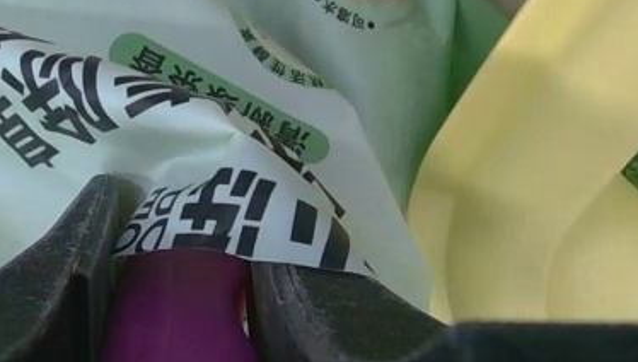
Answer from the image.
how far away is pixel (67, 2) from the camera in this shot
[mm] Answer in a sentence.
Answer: Pixel (67, 2) sits about 162mm away.
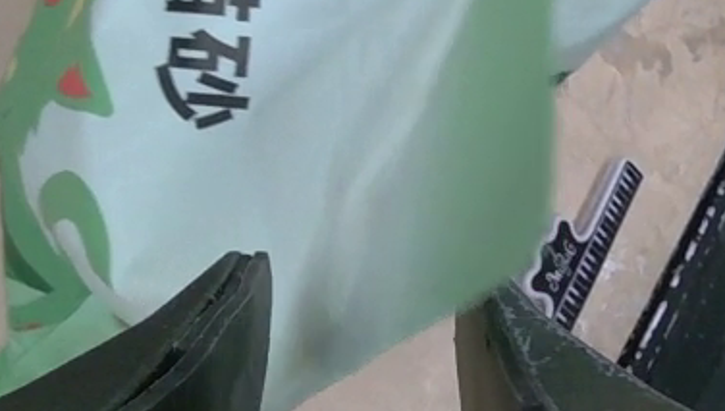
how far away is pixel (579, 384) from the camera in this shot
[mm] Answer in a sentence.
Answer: Pixel (579, 384) sits about 86mm away.
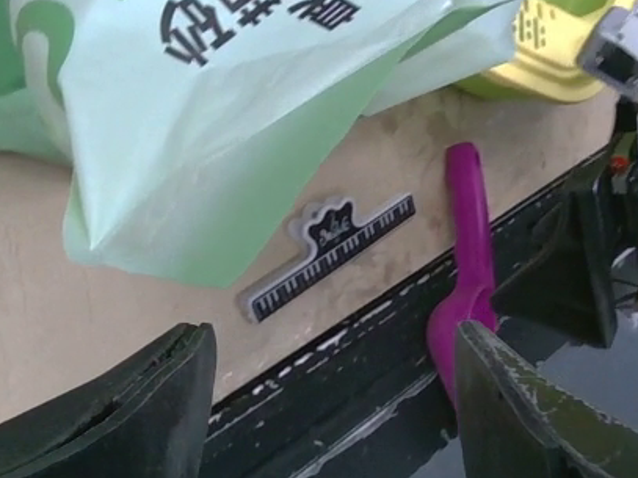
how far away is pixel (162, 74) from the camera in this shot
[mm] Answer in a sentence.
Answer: Pixel (162, 74) sits about 248mm away.
